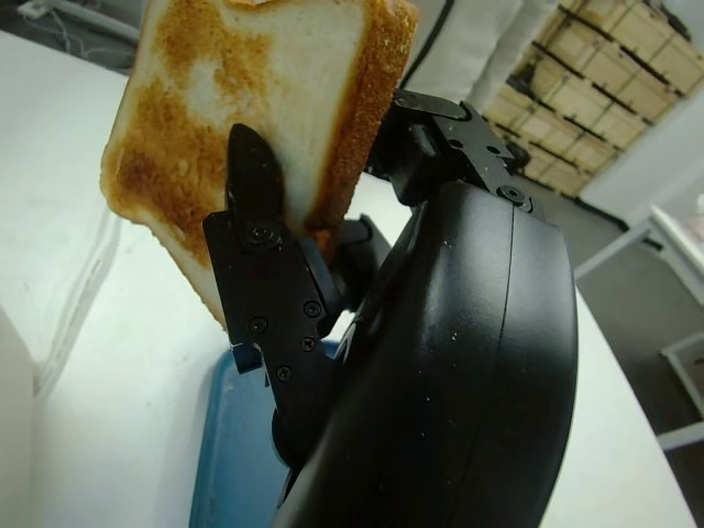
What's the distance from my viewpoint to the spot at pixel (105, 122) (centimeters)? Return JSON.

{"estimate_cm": 33.9}

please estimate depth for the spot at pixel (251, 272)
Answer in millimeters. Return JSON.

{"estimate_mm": 77}

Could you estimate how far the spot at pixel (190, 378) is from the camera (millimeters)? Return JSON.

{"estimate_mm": 219}

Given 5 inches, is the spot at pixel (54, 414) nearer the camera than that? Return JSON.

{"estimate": false}

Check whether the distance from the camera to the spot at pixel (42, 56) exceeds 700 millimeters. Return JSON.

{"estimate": false}

